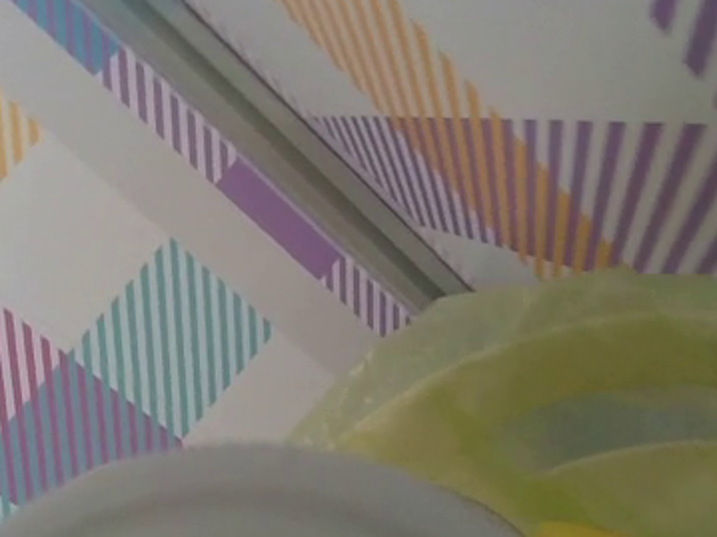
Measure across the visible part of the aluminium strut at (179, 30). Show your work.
Physical size ≈ 3.5 cm
Edge pixels: (148, 63), (197, 13)
Size in the image = sqrt((197 - 148)^2 + (63 - 13)^2) = 70 px
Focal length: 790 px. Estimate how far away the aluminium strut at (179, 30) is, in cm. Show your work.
Depth = focal length * physical size / size in the image = 790 * 3.5 / 70 = 39.5 cm
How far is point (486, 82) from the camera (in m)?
0.23
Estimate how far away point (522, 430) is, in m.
0.23
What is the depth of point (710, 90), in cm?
15.8
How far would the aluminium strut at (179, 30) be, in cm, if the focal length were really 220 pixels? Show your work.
Depth = focal length * physical size / size in the image = 220 * 3.5 / 70 = 11.0 cm
